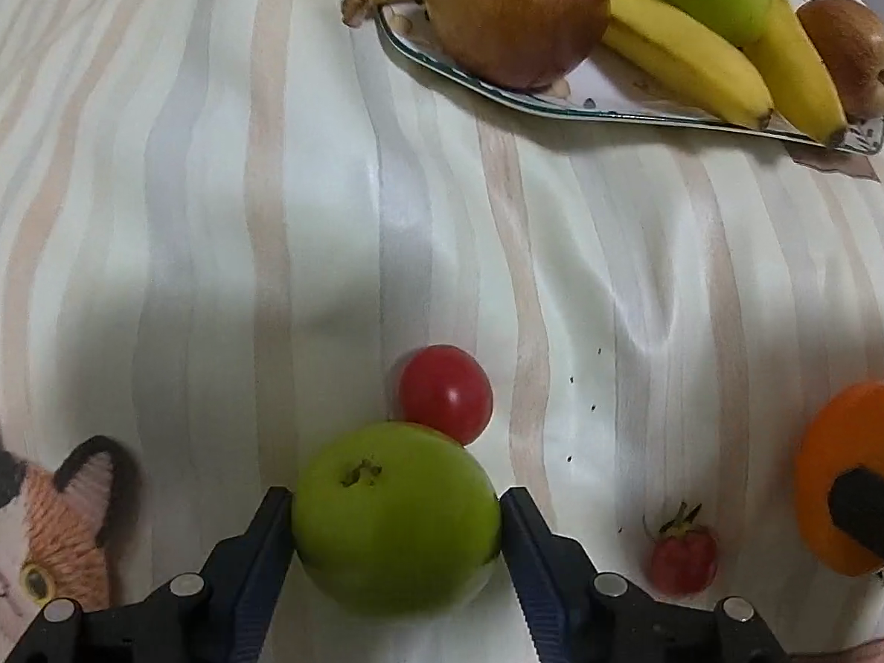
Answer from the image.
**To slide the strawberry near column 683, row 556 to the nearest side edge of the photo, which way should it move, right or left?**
right

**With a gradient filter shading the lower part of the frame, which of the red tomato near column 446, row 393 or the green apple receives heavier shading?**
the green apple

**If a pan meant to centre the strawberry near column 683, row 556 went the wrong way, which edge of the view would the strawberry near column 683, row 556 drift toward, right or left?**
right

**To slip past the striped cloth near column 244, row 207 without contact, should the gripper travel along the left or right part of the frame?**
right

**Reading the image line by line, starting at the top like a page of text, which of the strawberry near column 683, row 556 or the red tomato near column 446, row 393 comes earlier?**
the red tomato

